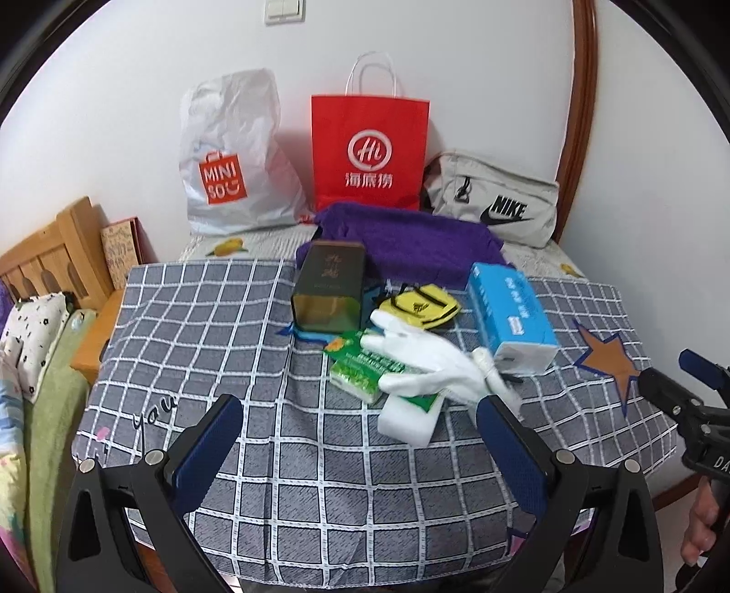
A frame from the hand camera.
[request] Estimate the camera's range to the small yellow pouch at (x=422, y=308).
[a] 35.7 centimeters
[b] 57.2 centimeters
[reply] a
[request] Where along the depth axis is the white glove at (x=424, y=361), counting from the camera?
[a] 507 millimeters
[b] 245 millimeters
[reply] b
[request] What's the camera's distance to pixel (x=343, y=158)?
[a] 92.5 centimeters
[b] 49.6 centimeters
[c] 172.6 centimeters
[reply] b
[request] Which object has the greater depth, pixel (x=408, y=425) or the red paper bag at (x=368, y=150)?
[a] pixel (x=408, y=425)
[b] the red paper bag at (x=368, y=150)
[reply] b
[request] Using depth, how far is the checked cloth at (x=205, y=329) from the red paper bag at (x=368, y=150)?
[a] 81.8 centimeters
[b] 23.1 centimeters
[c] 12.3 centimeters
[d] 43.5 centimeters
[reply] d
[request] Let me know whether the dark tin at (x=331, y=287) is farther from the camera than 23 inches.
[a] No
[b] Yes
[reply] a
